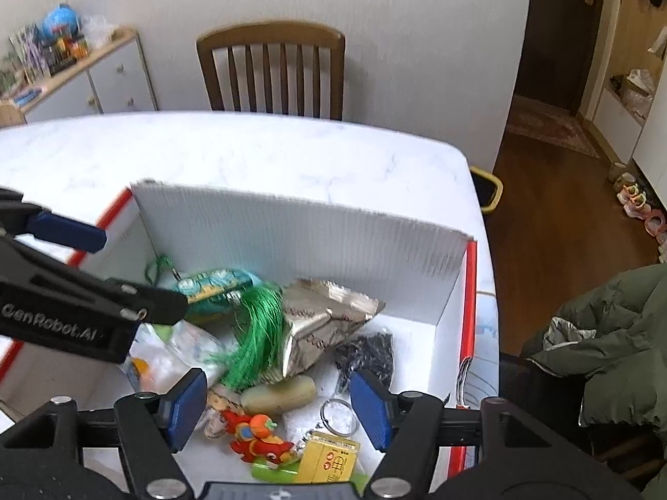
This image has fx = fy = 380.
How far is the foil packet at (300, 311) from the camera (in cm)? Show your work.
Physical size: about 5.5 cm
Opposite edges: (284, 290), (330, 349)
Size in pixels = sqrt((330 - 284)^2 + (349 - 290)^2) = 75 px
Depth = focal length * physical size / size in pixels = 380 * 5.5 / 75 = 27.9 cm
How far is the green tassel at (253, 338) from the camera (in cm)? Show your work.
Physical size: about 8.0 cm
Opposite edges: (233, 389), (276, 285)
Size in pixels = sqrt((276 - 233)^2 + (389 - 285)^2) = 113 px
Depth = focal length * physical size / size in pixels = 380 * 8.0 / 113 = 26.9 cm
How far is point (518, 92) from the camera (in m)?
2.055
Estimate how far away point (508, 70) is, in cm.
87.7
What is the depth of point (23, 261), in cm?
11.4
